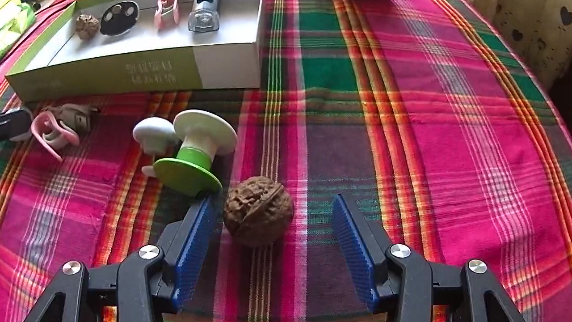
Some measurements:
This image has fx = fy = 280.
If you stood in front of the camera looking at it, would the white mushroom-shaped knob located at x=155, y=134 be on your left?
No

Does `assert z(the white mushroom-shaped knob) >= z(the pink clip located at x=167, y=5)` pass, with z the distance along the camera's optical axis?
No

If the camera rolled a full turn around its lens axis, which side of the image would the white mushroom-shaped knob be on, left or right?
Left

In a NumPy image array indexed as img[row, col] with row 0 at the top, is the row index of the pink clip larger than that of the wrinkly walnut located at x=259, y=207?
No

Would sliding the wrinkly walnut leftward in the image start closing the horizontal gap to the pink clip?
Yes

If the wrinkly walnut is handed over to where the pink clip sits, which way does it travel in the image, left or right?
Left

